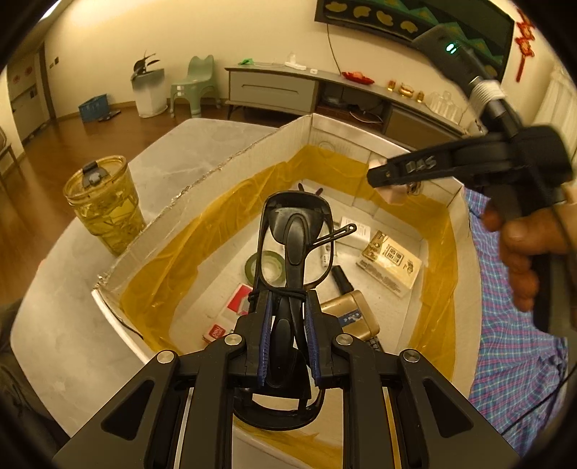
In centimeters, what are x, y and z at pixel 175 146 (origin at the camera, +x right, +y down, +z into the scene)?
(-24.3, -20.6, 41.9)

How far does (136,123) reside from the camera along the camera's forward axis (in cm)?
156.0

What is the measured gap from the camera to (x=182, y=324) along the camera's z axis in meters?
0.198

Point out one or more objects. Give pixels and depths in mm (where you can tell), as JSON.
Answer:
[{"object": "wall hanging", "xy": [403, 18]}, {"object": "white bin", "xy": [149, 92], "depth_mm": 1390}, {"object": "small green chair", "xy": [194, 84], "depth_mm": 1314}, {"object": "long low cabinet", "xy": [273, 90], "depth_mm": 1249}]

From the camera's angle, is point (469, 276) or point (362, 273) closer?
point (469, 276)

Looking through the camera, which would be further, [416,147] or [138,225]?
[416,147]

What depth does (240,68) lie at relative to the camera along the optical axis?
1163 mm

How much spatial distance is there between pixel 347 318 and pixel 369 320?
2.1cm

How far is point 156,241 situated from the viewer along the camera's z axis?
0.136m

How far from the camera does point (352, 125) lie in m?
1.319

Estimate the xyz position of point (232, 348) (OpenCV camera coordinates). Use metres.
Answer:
(-0.019, 0.039, 0.072)

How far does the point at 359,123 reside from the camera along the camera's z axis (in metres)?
1.305

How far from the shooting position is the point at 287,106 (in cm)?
132.5

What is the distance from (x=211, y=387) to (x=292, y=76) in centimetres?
154.0

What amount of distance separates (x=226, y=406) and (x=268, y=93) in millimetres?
1611

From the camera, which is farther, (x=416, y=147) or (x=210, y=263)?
(x=416, y=147)

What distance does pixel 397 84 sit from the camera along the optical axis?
47.41 inches

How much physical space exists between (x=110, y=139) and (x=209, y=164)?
190.5cm
